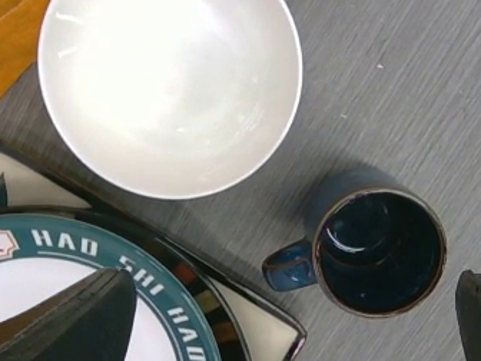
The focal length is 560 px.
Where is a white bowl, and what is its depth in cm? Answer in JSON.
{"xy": [169, 50], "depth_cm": 29.5}
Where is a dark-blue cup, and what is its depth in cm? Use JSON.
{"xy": [372, 248], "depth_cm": 31.8}
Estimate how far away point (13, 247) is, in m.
0.295
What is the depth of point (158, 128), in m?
0.300
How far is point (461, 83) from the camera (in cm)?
32.6
